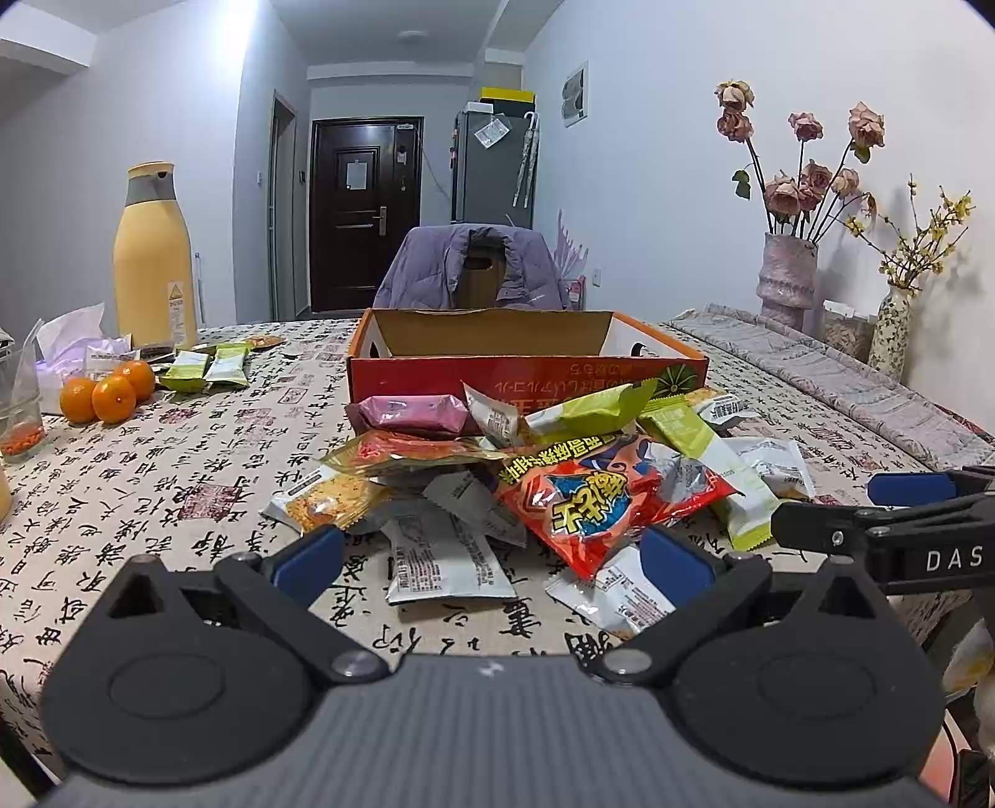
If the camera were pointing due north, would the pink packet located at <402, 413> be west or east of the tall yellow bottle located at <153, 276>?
east
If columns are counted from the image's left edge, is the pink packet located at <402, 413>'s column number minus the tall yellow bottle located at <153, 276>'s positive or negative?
positive
